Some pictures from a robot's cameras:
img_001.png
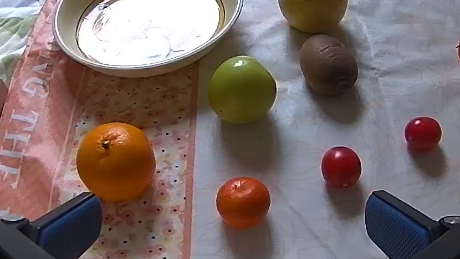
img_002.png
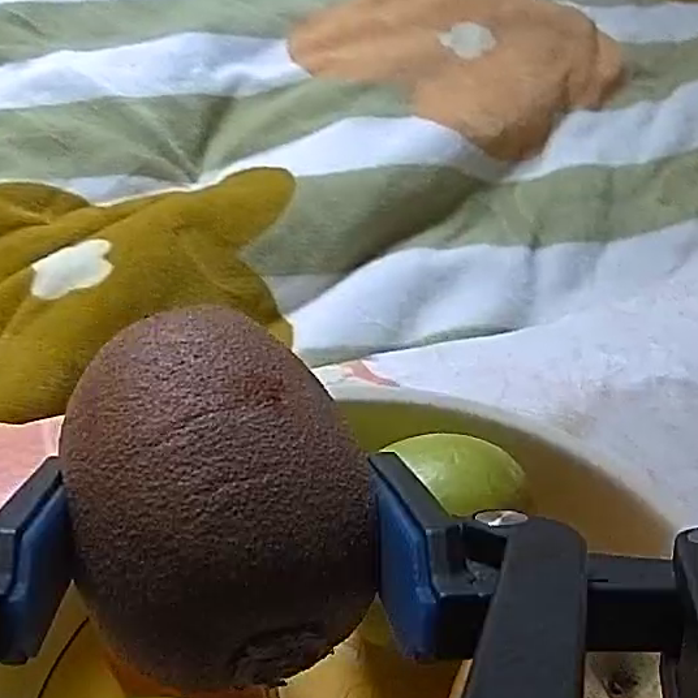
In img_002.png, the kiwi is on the left.
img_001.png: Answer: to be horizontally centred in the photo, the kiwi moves left.
